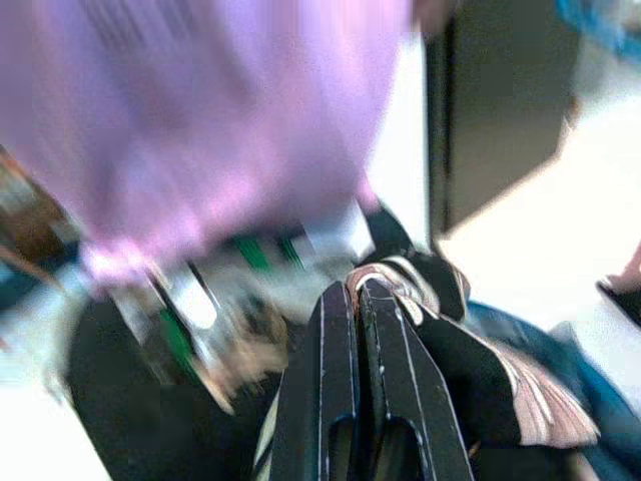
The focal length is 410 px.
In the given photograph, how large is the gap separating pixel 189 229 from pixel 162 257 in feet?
0.112

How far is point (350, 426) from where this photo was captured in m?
0.063

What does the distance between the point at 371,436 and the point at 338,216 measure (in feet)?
1.181

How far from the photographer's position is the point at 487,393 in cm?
8.9

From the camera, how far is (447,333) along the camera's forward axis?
0.093 meters

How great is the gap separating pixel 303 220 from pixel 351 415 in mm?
333

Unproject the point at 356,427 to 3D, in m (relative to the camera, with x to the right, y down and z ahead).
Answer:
(0.005, 0.029, 0.064)

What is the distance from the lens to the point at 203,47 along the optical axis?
0.255 meters

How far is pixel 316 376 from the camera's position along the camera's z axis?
69 mm

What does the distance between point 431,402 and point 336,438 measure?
16mm

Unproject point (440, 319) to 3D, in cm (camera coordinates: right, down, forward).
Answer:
(2.7, 1.9, 9.5)

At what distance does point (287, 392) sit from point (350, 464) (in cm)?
1.4

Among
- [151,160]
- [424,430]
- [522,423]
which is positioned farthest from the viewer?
[151,160]

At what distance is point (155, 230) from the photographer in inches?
13.05

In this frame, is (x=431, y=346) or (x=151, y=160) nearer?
(x=431, y=346)

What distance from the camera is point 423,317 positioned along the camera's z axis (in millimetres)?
93

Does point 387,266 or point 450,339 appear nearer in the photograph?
point 450,339

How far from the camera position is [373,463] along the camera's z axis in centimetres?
6.4

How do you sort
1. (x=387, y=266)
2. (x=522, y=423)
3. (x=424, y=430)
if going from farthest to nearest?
(x=387, y=266)
(x=522, y=423)
(x=424, y=430)

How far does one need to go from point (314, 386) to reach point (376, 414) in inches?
0.42

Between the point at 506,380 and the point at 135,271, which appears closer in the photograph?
the point at 506,380

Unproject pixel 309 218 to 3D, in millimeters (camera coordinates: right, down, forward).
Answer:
(-14, -17, 394)

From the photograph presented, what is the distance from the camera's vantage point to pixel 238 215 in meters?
0.337
